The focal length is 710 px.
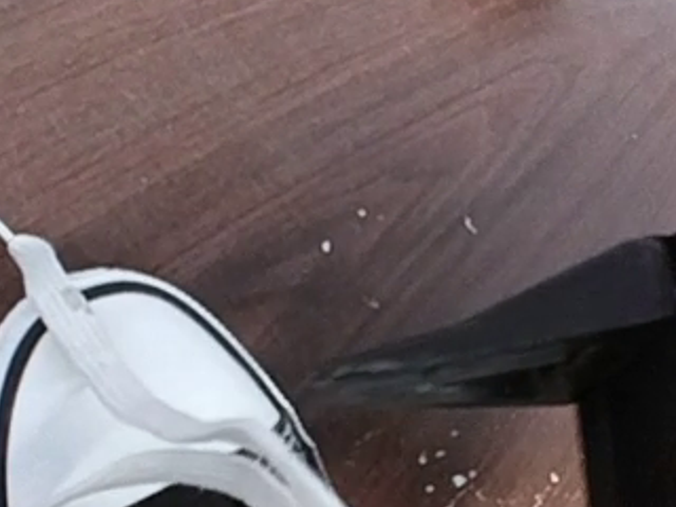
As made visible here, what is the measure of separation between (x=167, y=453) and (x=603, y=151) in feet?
0.934

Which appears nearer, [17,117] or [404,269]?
[17,117]

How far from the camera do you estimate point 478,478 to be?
0.232 meters

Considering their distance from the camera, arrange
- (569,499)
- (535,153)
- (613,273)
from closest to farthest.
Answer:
(613,273) < (569,499) < (535,153)

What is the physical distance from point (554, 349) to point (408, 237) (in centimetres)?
12.3

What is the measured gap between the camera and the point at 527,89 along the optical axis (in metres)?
0.335

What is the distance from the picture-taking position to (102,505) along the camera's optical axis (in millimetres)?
138

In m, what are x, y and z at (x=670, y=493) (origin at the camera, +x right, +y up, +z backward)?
(0.069, -0.049, -0.131)

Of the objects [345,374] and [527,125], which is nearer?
[345,374]

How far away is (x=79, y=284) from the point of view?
0.157 m

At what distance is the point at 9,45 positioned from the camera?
0.716 ft

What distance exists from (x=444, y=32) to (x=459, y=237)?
111 millimetres

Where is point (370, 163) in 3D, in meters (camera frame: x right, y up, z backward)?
(0.012, 0.034, -0.268)

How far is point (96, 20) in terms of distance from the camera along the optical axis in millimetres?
238

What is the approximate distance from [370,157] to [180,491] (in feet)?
0.523

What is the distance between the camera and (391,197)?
0.266 metres

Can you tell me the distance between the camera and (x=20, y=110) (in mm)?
211

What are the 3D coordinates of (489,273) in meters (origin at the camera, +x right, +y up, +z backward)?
(0.059, -0.008, -0.272)

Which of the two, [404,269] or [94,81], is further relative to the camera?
[404,269]

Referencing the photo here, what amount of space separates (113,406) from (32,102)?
11.9 centimetres

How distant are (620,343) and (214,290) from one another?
124mm

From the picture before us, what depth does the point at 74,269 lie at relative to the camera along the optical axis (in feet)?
0.654

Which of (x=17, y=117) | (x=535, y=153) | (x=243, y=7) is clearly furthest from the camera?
(x=535, y=153)
